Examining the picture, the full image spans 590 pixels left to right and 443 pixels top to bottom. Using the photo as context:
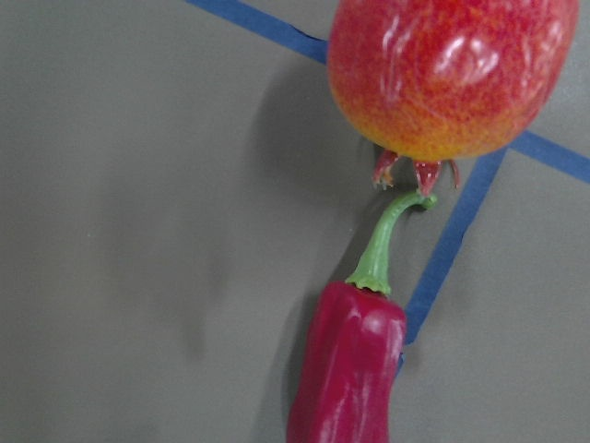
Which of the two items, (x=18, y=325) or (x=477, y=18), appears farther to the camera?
(x=18, y=325)

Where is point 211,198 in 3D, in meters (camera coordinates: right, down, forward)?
(-0.038, -0.011, 0.193)

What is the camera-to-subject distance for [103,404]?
19.6 cm

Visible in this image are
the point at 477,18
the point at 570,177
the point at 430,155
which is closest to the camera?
the point at 477,18

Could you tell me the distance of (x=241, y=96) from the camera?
0.627 feet

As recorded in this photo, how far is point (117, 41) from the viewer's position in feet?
0.637

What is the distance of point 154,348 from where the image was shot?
7.67 inches

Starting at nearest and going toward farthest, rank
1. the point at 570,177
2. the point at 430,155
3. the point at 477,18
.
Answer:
the point at 477,18 → the point at 430,155 → the point at 570,177

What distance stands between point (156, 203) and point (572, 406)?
0.203 metres

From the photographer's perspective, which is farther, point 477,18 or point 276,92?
point 276,92

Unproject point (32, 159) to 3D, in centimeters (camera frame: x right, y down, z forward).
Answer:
(-12.1, -3.0, 19.7)

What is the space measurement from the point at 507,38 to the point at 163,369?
0.184 metres

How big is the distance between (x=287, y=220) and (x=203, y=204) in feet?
0.126

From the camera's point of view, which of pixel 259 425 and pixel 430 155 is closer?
pixel 430 155

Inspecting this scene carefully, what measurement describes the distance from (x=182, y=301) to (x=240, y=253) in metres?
0.034

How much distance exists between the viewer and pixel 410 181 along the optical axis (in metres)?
0.187

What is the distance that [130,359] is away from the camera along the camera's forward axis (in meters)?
0.195

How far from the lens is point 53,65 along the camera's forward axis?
0.643ft

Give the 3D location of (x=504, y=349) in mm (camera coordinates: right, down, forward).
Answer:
(91, 55, 185)

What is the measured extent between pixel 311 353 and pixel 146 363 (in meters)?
0.082

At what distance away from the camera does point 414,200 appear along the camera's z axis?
180 millimetres

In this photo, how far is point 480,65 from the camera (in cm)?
11.8

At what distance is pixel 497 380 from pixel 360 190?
0.102 metres
